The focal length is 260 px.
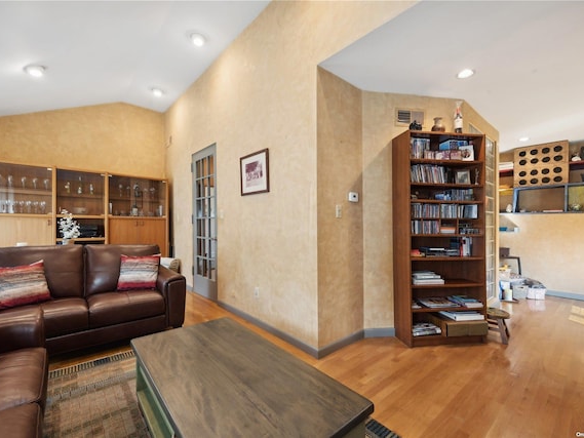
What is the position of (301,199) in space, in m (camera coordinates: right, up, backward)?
(0.08, 0.19, -2.53)

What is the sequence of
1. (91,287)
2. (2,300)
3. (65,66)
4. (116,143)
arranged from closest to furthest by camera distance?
(2,300), (91,287), (65,66), (116,143)

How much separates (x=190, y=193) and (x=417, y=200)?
362cm

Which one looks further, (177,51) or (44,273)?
(177,51)

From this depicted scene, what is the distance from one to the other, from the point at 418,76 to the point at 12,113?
18.7 feet

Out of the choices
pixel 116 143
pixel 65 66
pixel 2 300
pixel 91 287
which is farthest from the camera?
pixel 116 143

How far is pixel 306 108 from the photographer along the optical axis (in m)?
2.46

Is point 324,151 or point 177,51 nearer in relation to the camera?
point 324,151

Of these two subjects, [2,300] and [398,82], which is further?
[398,82]

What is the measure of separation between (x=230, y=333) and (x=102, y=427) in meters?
0.86

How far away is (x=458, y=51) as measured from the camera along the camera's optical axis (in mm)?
2248

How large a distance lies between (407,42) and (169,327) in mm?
3358

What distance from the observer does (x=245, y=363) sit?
1403 millimetres

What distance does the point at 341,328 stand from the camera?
8.47 ft

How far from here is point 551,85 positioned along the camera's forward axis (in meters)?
2.92

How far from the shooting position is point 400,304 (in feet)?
9.05

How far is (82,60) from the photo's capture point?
3247 millimetres

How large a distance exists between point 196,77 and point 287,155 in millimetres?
2799

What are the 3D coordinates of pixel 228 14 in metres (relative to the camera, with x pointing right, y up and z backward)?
(-0.72, 2.30, -2.96)

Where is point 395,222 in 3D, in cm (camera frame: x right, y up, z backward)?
(109, -3, -284)

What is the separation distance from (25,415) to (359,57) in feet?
9.85

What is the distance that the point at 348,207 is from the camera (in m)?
2.69

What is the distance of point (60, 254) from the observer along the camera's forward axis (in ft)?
8.39
